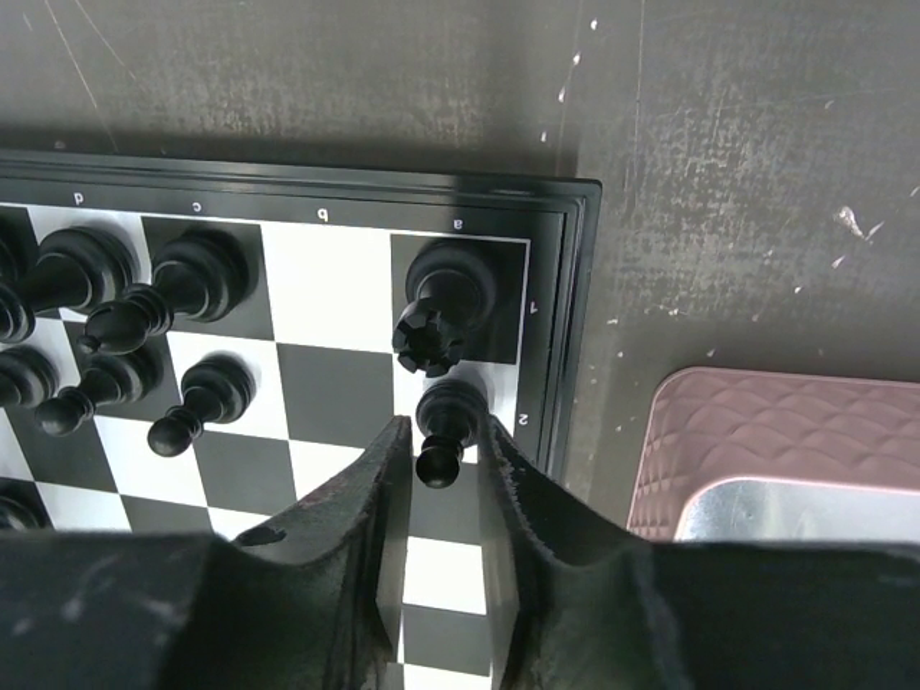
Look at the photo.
Prompt: how far forward along the tool axis is the board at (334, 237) relative to the finger tips
(Unit: inches) Return JSON.
Response: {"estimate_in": 1.5}

Prompt: Along the line the hand is pointing, how far ahead of the fingertips does the black pawn at (219, 387) lie in inches? Return JSON.
Response: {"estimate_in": 0.7}

Prompt: My fingers vs the black pawn at (219, 387): how far apart, left to right in inches? Return JSON. Count right as positive.
Response: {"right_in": -2.6}

Prompt: Where is the board left-right relative to the gripper fingers, and how far in inches? Return JSON. Count right as positive.
Response: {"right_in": -1.1}

